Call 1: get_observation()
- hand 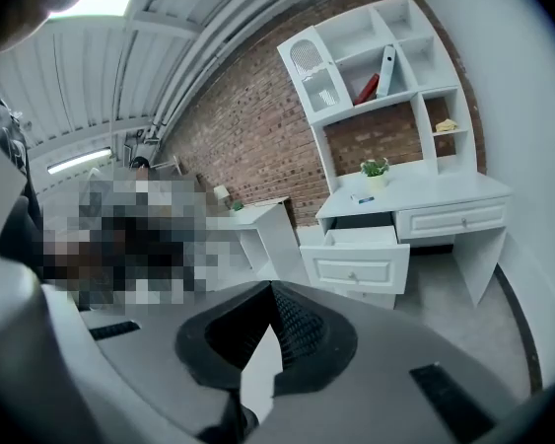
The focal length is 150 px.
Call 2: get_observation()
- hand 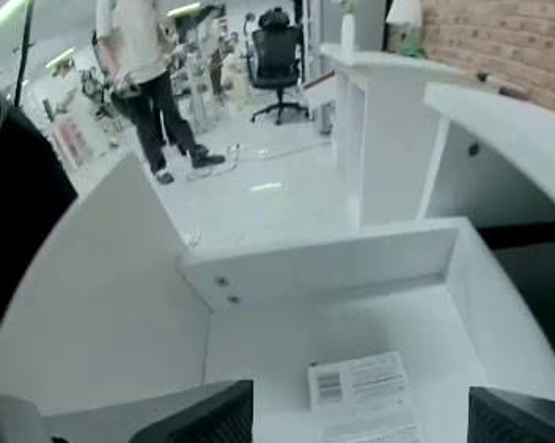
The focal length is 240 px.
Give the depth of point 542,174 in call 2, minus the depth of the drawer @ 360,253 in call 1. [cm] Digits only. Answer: -41
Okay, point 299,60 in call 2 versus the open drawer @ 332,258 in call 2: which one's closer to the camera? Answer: open drawer @ 332,258 in call 2
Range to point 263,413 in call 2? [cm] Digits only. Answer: 18
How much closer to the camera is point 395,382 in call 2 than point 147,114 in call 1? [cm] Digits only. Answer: 161
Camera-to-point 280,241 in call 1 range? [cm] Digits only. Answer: 144
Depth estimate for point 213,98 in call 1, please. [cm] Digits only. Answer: 146
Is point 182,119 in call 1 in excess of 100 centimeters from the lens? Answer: yes
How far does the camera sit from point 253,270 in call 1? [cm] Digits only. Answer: 176
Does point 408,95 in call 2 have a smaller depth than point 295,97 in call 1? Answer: yes
